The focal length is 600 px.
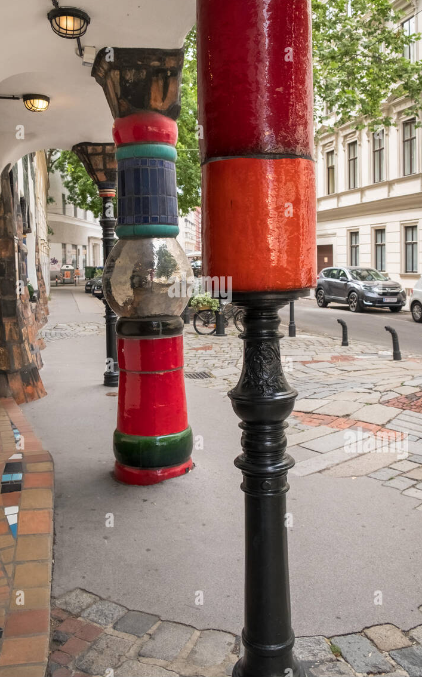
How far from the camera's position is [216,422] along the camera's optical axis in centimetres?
622

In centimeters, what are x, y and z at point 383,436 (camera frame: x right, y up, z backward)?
(161, -91, -565)

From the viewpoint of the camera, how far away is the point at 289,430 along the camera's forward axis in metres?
5.87

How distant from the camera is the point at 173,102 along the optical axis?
4.42 meters

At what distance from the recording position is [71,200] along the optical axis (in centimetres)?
2432

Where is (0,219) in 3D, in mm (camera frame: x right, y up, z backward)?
(-2474, 1396, -6934)

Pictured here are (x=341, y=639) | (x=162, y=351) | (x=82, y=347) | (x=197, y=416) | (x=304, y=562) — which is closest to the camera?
(x=341, y=639)

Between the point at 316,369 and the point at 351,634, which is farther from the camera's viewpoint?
the point at 316,369

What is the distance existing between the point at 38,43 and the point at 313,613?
4.34m

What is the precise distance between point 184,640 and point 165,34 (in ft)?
12.4

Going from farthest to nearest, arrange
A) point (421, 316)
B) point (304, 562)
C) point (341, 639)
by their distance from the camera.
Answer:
point (421, 316) → point (304, 562) → point (341, 639)

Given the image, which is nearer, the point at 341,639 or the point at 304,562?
the point at 341,639

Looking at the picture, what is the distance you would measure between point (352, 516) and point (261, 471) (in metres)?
2.24

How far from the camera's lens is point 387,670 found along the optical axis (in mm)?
2453

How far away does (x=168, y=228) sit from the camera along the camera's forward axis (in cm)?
441

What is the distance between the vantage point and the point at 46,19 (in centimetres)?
406

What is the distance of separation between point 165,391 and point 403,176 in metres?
20.9

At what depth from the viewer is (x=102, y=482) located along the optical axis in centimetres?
450

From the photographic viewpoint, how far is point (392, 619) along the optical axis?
280cm

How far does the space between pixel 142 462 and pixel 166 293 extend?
1.26m

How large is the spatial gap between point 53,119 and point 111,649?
6.05m

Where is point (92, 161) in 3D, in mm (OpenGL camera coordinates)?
(-1576, 2348, -7806)

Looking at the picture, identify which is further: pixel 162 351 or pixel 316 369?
pixel 316 369
